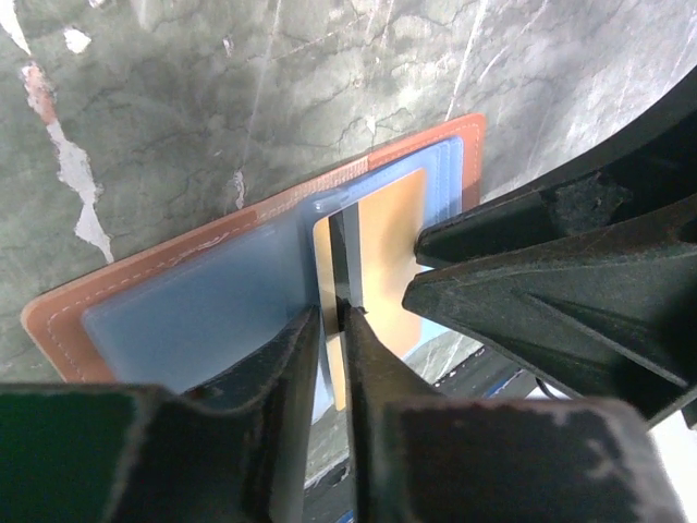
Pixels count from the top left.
depth reading for the spot at [547, 262] (centimetres):
11.3
distance camera to the spot at [542, 425] (centimetres):
3.2
depth of the spot at [555, 35] (centimetres):
17.9
